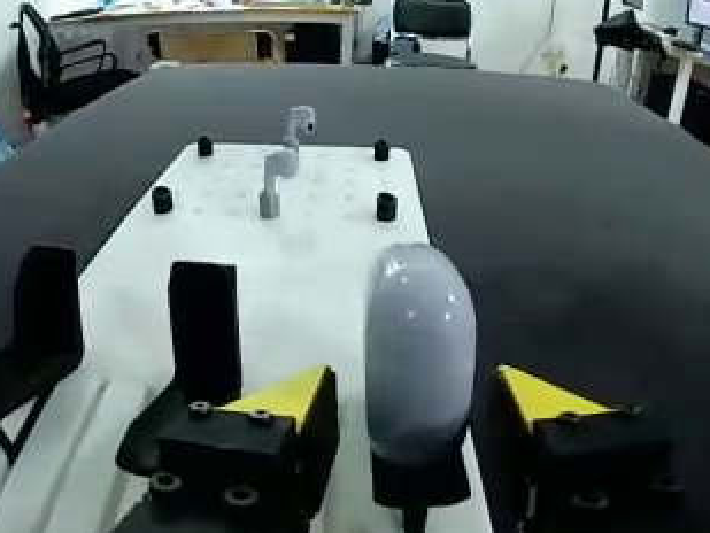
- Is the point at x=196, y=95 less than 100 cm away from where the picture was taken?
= yep
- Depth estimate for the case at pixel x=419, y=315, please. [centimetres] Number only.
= 9.2
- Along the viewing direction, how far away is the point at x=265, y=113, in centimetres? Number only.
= 42.2
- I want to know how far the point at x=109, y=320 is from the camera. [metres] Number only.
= 0.175
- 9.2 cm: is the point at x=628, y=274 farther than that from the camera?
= yep
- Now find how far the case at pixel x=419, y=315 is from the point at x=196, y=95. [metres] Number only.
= 0.474
